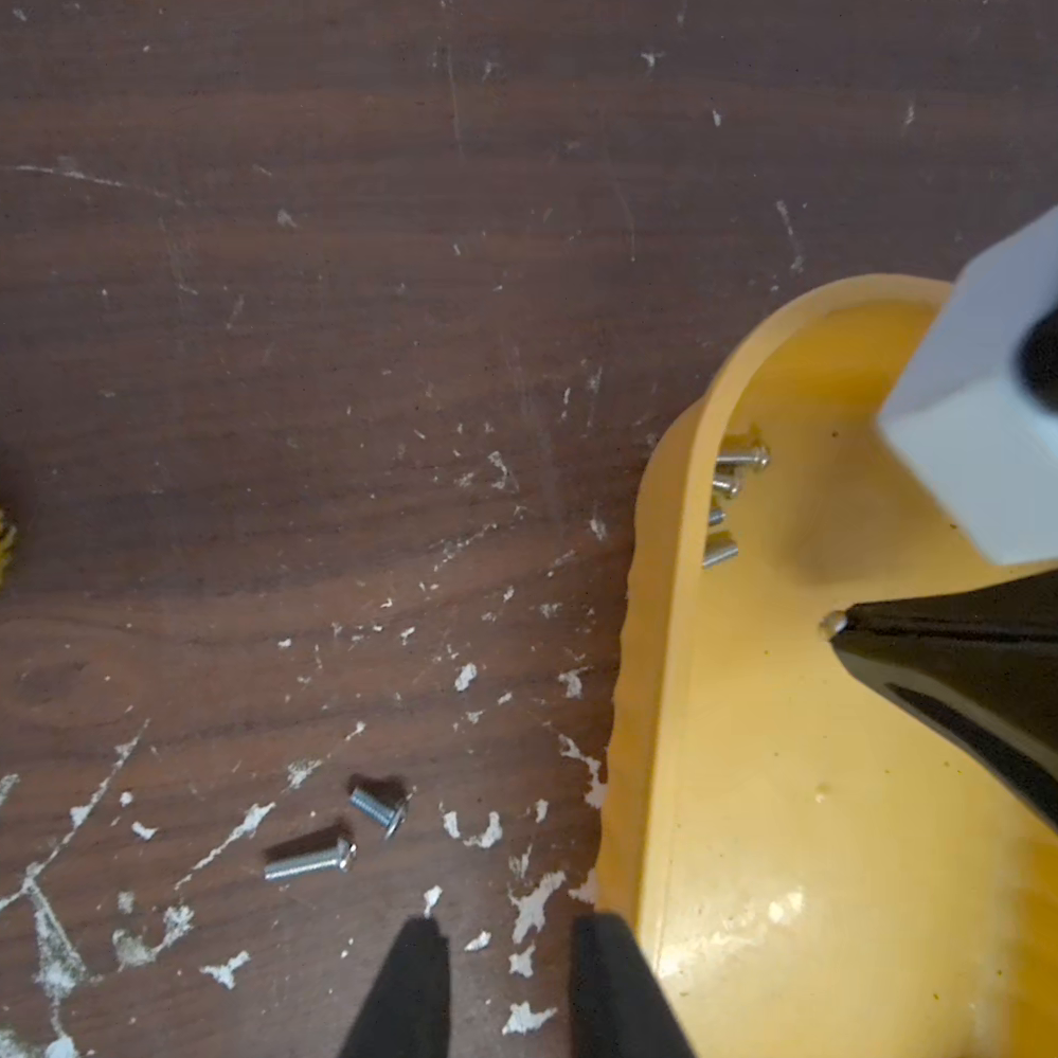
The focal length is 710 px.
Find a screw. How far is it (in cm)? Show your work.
Location: (326, 859)
Edges: (268, 880), (355, 846)
Size in pixels = √((355 − 268)² + (880 − 846)²) = 93 px
Physical size ≈ 2.4 cm
Distance = focal length × physical size / size in pixels = 710 × 2.4 / 93 = 18.3 cm
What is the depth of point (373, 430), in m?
0.201
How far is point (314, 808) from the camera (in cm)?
19.7
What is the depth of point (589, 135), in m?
0.213
